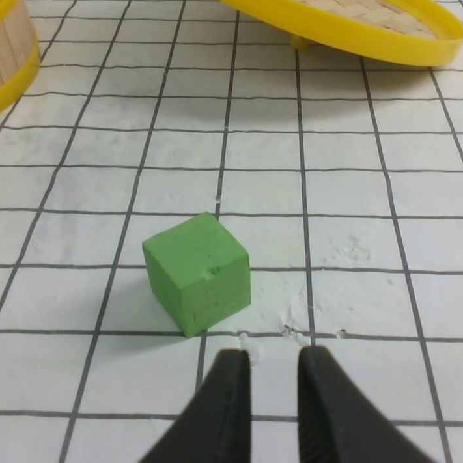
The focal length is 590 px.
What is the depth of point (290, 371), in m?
0.247
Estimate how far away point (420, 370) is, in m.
0.247
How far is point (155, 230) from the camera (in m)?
0.311
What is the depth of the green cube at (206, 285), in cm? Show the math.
True span ≈ 4.6 cm
Endpoints: (174, 227), (225, 318)
Apparent span = √((225 − 174)² + (318 − 227)²) = 104 px
Depth = focal length × true span ÷ apparent span = 590 × 4.6 ÷ 104 = 26.1 cm
